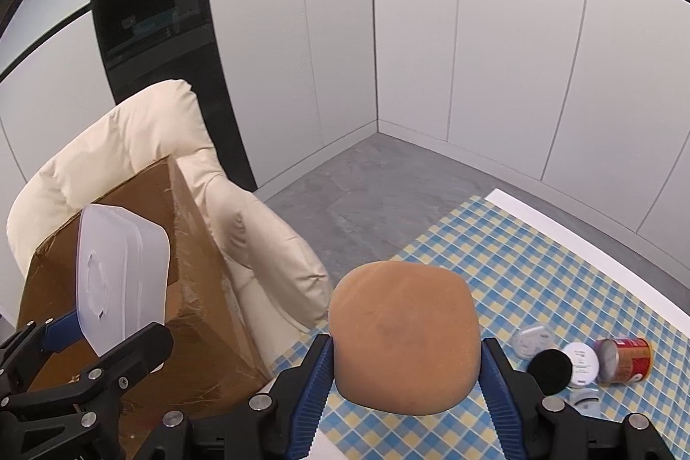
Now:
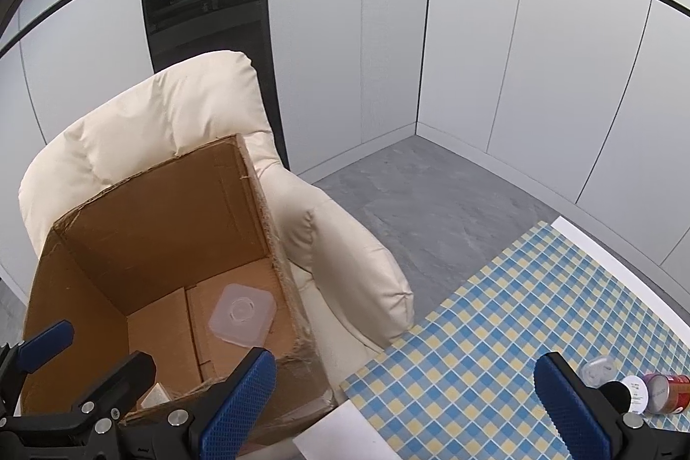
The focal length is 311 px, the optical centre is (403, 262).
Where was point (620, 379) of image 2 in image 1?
[561, 347]
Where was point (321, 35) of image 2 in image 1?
[269, 49]
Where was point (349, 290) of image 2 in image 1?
[274, 279]
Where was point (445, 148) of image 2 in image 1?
[406, 142]
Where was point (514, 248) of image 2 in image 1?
[442, 224]
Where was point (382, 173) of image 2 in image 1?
[345, 173]
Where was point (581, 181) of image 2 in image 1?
[543, 157]
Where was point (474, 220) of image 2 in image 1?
[437, 209]
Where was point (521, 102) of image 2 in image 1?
[472, 86]
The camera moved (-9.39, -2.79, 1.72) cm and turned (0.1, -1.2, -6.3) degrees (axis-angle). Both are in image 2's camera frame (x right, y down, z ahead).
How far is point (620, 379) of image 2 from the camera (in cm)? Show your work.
Same point in image 1: (561, 347)
Lens distortion: too large to triangulate
Depth ≈ 31.1 cm
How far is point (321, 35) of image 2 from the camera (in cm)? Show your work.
Same point in image 1: (269, 49)
Lens distortion: too large to triangulate
Depth ≈ 81.2 cm
